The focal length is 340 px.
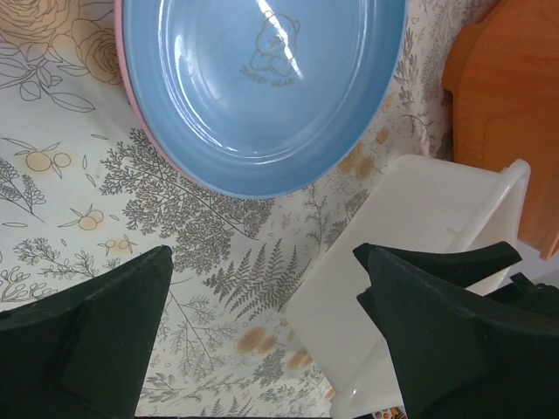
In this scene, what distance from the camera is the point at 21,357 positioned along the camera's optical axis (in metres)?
0.061

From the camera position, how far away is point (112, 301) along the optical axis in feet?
0.311

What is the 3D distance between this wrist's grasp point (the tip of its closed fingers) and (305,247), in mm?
236

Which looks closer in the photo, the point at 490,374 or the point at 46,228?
the point at 490,374

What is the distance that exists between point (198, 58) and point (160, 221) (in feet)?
0.373

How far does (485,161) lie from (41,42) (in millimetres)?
468

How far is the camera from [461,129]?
427 millimetres

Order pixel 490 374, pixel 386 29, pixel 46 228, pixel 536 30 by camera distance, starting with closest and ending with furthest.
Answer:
pixel 490 374, pixel 46 228, pixel 386 29, pixel 536 30

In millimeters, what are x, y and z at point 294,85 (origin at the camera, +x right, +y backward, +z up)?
(16, -245, 92)

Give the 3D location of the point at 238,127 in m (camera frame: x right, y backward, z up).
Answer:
(-0.023, -0.232, 0.057)

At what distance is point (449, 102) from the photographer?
0.437 metres

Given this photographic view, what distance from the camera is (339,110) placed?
0.905 ft

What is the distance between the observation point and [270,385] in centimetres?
49.7

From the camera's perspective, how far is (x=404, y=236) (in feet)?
1.116

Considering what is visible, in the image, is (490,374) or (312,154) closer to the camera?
(490,374)

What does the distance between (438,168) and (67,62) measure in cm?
33.1

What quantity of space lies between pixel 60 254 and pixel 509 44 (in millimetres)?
431

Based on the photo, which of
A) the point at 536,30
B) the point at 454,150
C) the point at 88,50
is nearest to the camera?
the point at 88,50

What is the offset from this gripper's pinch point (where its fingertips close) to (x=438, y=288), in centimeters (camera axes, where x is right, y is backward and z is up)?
(4.8, 5.4, -0.3)

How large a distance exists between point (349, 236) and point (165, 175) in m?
0.234

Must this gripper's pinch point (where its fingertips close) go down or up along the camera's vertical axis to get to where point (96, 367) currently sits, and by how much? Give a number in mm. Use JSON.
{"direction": "down", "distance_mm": 22}

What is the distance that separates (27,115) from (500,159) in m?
0.459

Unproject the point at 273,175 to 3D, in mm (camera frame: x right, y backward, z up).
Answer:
(1, -259, 28)

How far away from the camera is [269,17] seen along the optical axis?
0.208 metres

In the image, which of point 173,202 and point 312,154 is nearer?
point 173,202

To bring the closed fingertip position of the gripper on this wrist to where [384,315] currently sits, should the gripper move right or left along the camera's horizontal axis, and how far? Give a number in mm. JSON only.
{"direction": "right", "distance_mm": 43}

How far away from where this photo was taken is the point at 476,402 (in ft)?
0.238
